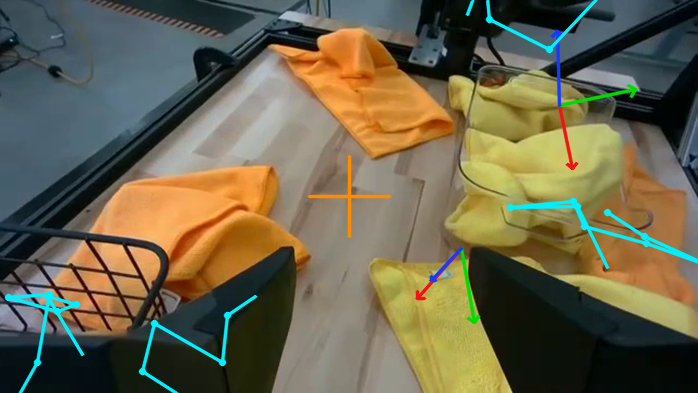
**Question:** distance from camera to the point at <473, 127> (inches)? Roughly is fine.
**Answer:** about 21in

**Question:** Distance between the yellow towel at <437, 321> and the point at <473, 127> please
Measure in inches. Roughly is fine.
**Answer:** about 13in

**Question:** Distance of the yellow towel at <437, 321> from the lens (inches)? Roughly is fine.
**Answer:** about 12in

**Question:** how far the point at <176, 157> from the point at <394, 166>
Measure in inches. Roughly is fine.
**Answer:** about 11in

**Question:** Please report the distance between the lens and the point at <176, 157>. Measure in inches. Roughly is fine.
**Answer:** about 18in

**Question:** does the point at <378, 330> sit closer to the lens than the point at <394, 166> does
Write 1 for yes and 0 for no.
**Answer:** 1

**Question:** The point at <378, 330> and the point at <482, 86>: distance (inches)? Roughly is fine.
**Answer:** about 15in

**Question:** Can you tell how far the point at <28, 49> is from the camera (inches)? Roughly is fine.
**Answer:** about 90in

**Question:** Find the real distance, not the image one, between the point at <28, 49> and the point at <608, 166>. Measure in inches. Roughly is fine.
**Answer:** about 125in

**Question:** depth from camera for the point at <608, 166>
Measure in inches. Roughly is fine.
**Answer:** about 12in

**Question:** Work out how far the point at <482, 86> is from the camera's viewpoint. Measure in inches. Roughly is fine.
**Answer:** about 21in

